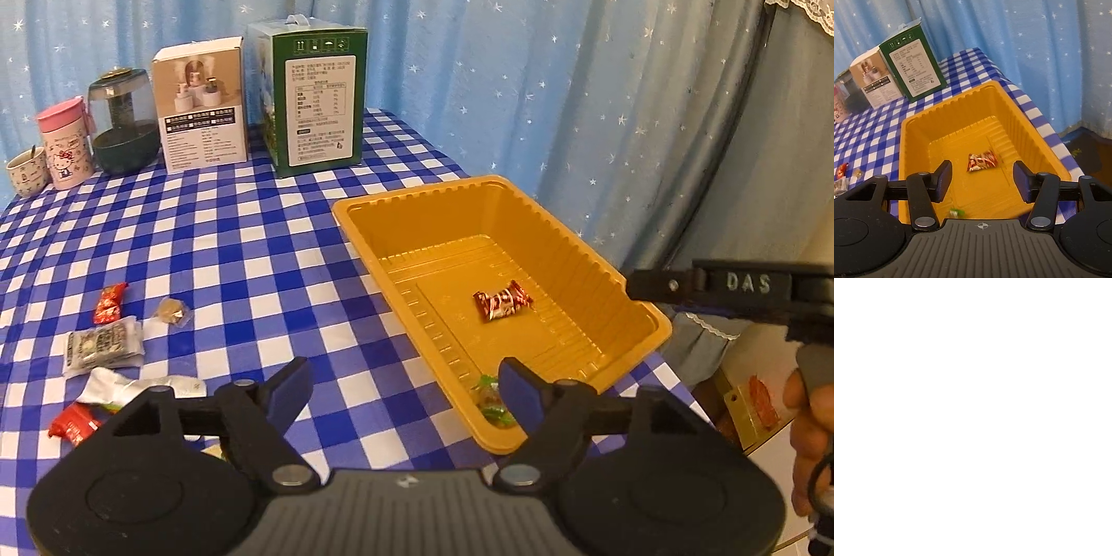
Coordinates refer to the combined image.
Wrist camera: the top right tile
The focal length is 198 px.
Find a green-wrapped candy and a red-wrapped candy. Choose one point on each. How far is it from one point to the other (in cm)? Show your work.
Green-wrapped candy: pixel (957, 211), depth ≈ 25.9 cm
Red-wrapped candy: pixel (982, 160), depth ≈ 31.9 cm
Difference across the image ≈ 7.4 cm
Depth difference = 31.9 − 25.9 = 6.0 cm
Distance = √(difference across the image² + depth difference²) = √(7.4² + 6.0²) = 9.5 cm
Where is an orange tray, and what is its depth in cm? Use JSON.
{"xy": [906, 143], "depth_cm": 34.0}
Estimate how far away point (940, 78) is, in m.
0.56
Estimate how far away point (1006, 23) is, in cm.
75.6
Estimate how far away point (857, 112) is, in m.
0.67
